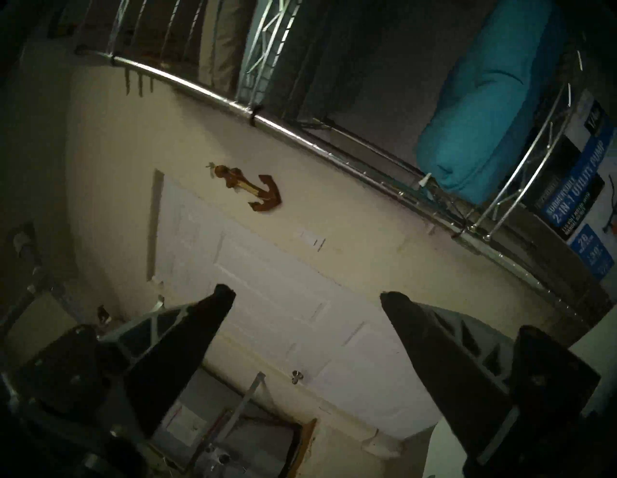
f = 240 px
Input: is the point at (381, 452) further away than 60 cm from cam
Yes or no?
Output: yes
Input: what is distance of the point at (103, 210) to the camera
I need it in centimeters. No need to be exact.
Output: I'd say 142 cm.
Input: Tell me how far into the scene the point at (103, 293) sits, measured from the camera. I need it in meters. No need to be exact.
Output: It's about 1.89 m away.
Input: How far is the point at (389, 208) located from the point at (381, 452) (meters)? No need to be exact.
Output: I'd say 1.56 m.
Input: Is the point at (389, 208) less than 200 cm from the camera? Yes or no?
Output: yes
